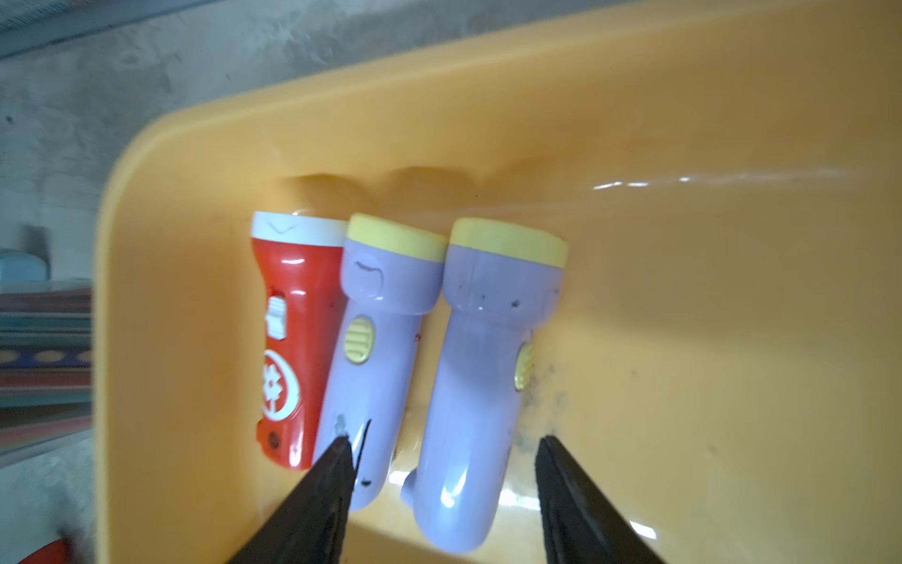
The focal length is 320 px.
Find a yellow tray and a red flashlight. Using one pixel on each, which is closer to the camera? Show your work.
Yellow tray: pixel (687, 134), depth ≈ 10.9 cm
Red flashlight: pixel (299, 243), depth ≈ 13.3 cm
Comparison: 10.9 < 13.3
Closer: yellow tray
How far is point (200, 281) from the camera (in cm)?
16.2
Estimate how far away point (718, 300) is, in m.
0.13
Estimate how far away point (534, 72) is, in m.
0.09
